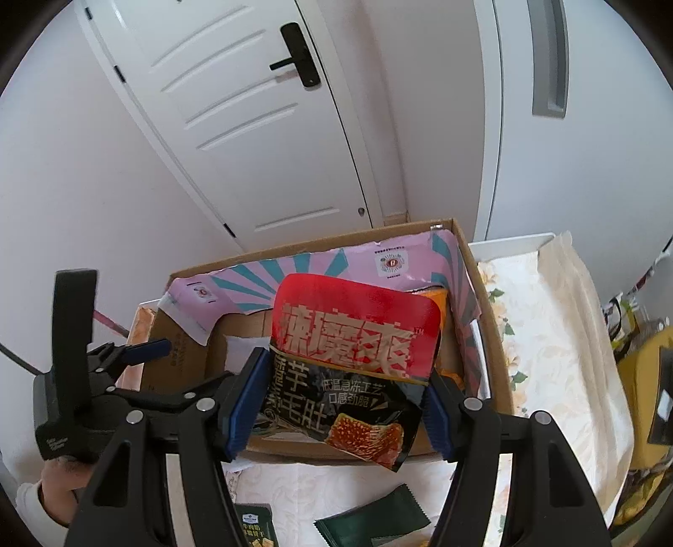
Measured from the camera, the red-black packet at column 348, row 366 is 3.7 inches away.
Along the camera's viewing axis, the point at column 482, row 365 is 5.7 inches out.
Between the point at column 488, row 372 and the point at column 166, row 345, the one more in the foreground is the point at column 488, row 372.
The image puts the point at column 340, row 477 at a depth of 7.8 inches.
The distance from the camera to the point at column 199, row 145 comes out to 34.9 inches.
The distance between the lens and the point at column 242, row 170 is 40.3 inches.
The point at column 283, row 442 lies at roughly 5.8 inches from the camera.
